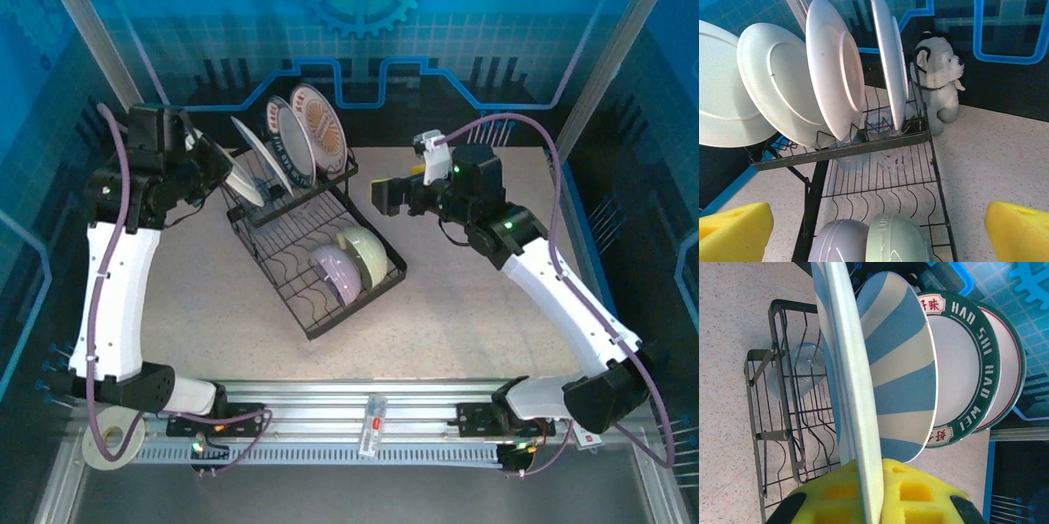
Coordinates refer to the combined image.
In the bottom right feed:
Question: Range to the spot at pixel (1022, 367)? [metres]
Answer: ~0.249 metres

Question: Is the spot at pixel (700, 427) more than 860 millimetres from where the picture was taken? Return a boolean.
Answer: False

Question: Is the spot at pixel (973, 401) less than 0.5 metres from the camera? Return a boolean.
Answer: True

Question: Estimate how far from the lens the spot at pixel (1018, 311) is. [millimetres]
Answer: ~469 millimetres

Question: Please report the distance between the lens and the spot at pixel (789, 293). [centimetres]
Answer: ~51.3 centimetres

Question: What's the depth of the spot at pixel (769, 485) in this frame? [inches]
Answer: ~16.0 inches

